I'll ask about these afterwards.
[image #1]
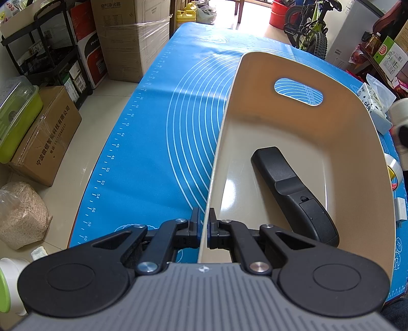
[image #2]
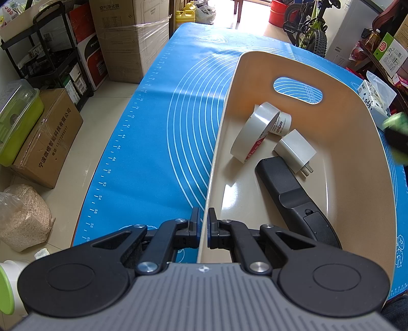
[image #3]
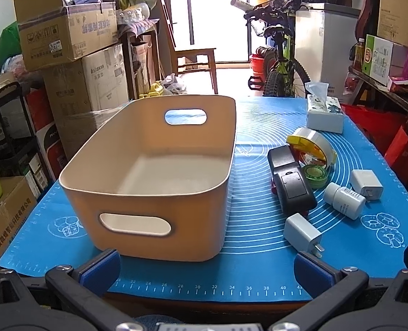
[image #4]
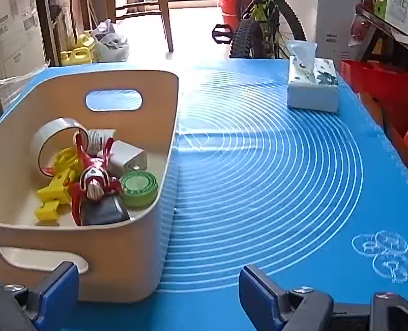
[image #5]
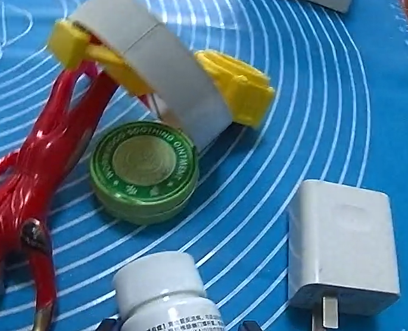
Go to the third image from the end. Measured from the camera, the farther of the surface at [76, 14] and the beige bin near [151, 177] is the surface at [76, 14].
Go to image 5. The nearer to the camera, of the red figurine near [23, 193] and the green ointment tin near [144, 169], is the red figurine.
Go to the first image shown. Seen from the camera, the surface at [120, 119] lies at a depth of 27.7 cm.
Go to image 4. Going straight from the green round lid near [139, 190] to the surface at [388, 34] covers 107.5 cm.
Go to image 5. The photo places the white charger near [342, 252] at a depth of 17.1 cm.
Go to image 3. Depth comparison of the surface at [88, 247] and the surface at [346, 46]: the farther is the surface at [346, 46].
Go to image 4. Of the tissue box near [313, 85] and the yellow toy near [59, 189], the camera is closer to the yellow toy.
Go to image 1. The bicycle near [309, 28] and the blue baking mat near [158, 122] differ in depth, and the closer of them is the blue baking mat.
